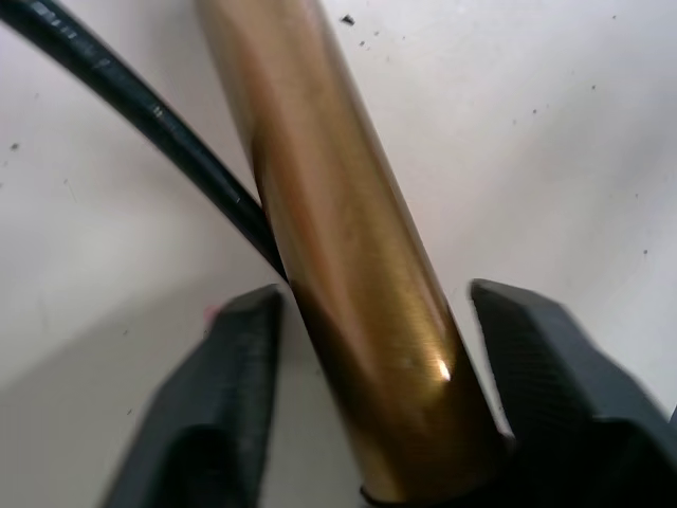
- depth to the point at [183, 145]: 9 centimetres
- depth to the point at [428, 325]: 8 centimetres
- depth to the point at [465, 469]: 7 centimetres
